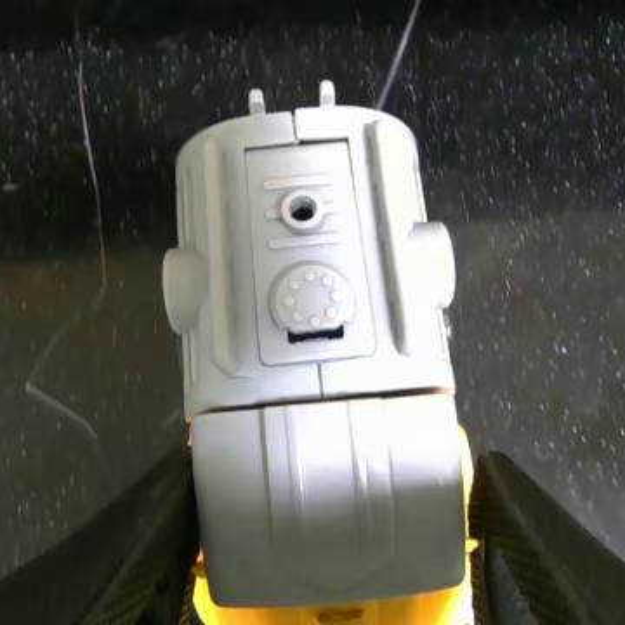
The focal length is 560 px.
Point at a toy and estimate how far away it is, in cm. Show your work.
Location: (311, 313)
Opposite edges: (182, 370), (447, 348)
Size in pixels = √((447 − 182)² + (370 − 348)²) = 266 px
True size ≈ 4.1 cm
Distance = focal length × true size / size in pixels = 560 × 4.1 / 266 = 8.6 cm
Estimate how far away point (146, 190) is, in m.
0.166
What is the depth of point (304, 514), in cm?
7.9
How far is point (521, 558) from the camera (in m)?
0.069
